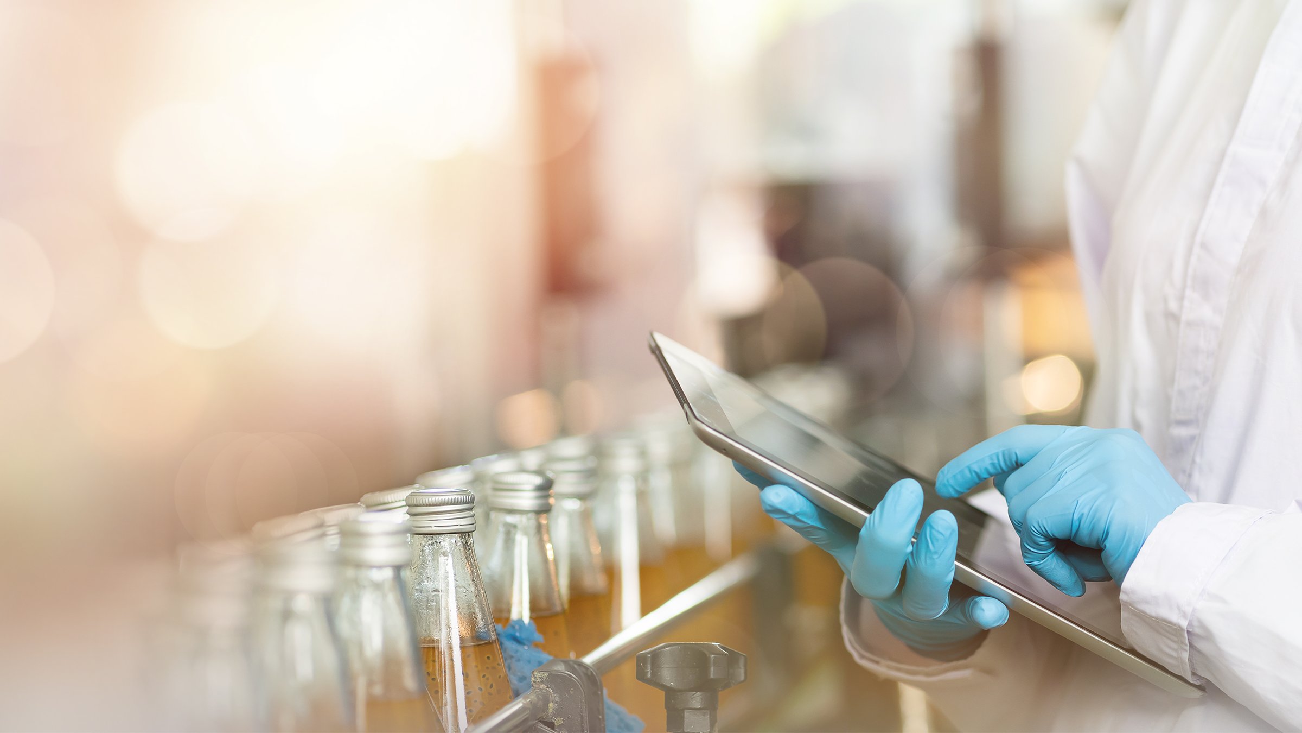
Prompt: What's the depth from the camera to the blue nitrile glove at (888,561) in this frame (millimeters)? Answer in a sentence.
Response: That's 424 mm.

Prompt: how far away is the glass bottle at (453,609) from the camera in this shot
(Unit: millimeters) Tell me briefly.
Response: 387 mm from the camera.

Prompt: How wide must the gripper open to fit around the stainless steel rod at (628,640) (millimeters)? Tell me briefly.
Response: Looks like 12 mm.

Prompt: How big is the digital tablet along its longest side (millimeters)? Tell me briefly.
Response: Roughly 262 mm.

